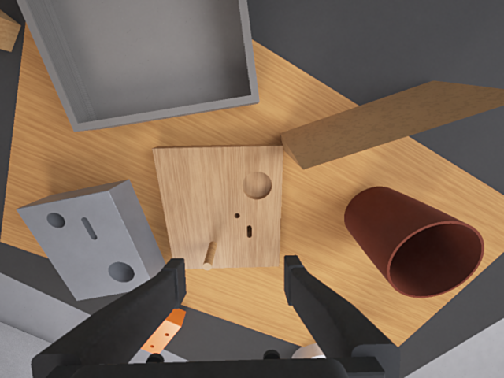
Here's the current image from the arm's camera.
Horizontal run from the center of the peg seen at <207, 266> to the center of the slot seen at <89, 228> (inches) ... 4.8 in
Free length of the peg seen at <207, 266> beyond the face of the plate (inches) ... 1.4 in
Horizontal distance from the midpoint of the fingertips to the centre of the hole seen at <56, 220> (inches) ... 7.0 in
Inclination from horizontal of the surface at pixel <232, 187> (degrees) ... 0°
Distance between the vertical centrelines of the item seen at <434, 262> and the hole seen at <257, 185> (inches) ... 5.7 in
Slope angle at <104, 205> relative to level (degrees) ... 0°
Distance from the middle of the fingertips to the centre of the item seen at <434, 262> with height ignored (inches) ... 6.2 in
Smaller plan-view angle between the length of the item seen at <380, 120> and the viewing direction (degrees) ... 74°
